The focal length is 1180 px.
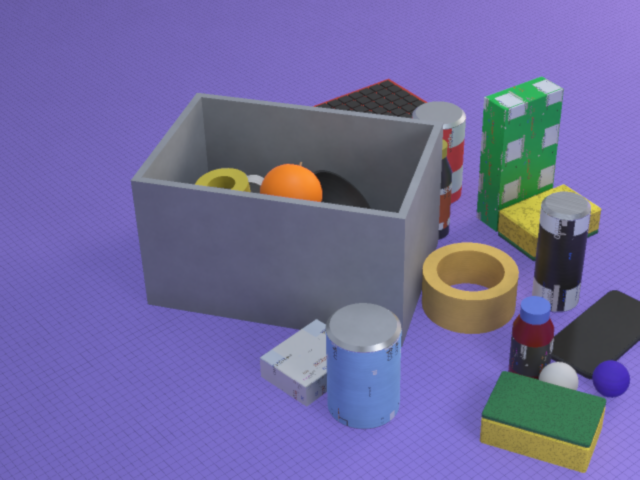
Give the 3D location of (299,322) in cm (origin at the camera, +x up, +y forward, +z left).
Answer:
(-9.2, 131.1, 2.3)

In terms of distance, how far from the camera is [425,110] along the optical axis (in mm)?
1466

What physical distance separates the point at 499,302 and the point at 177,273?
1.175 ft

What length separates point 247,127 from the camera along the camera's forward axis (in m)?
1.414

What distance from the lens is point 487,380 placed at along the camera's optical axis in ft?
4.078

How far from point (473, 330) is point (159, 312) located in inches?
14.02

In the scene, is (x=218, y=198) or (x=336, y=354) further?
(x=218, y=198)

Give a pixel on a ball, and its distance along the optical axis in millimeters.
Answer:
(611,379), 1194 millimeters

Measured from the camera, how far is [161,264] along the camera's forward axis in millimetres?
1318

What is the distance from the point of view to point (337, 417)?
1190 millimetres

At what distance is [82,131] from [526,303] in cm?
76.6

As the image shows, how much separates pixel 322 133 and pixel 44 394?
17.19 inches

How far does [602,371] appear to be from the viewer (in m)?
1.201

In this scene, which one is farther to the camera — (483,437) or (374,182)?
(374,182)

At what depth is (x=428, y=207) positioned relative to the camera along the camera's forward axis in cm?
132.9

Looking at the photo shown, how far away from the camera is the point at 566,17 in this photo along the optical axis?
6.408 ft

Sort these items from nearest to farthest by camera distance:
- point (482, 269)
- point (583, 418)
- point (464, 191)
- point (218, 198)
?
point (583, 418) → point (218, 198) → point (482, 269) → point (464, 191)

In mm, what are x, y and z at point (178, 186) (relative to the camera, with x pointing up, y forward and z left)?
(57, 1249, 150)
